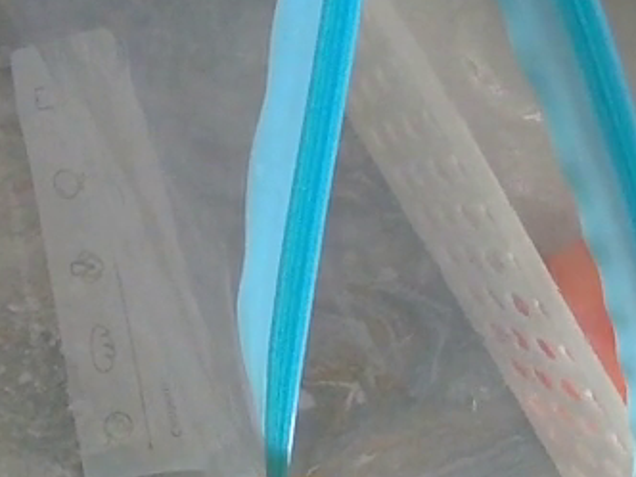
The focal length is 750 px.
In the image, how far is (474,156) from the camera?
7.08 inches

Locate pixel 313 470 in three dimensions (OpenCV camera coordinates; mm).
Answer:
(-2, 79, 255)

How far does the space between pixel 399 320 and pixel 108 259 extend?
0.331ft

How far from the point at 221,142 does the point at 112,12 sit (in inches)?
2.14

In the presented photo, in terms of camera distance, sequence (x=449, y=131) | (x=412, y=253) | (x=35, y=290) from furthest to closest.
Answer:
1. (x=412, y=253)
2. (x=35, y=290)
3. (x=449, y=131)

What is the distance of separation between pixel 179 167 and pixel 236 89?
0.032 m

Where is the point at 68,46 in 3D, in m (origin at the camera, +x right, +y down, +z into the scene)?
(-0.080, -0.061, 0.234)

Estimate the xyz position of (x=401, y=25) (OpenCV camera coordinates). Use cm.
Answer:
(1.9, -4.9, 17.6)

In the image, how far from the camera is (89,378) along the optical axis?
236mm

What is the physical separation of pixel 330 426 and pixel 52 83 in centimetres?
14.5

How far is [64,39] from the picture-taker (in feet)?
0.766

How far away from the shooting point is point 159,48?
241mm

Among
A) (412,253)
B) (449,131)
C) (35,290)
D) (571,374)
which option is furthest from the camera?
(412,253)

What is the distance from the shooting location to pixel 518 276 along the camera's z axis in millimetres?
203

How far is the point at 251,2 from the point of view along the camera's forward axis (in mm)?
249

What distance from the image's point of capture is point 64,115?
234mm

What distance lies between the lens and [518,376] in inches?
9.95

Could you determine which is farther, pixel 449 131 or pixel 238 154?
pixel 238 154

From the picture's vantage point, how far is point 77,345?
0.235m

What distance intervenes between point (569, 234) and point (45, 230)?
7.18 inches

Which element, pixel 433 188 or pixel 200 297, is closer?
pixel 433 188

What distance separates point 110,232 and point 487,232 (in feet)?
0.385

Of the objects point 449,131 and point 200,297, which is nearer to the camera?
point 449,131
